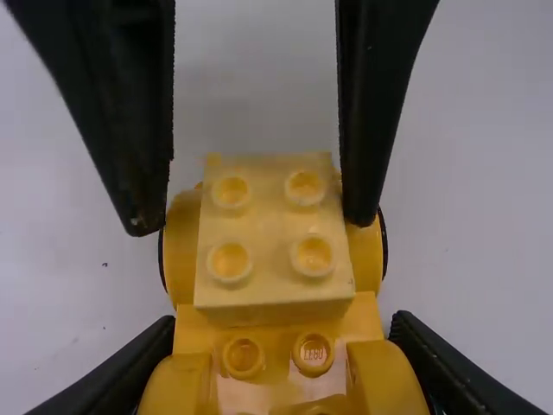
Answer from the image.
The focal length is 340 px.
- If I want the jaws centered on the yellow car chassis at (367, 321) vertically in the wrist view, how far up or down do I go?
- 0.4 inches up
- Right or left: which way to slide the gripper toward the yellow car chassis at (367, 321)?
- right
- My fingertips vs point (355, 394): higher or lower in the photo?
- higher
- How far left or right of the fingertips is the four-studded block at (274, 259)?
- 0.1 inches left
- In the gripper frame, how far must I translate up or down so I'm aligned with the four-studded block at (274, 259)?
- 1.2 inches up
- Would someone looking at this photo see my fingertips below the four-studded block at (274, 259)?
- yes
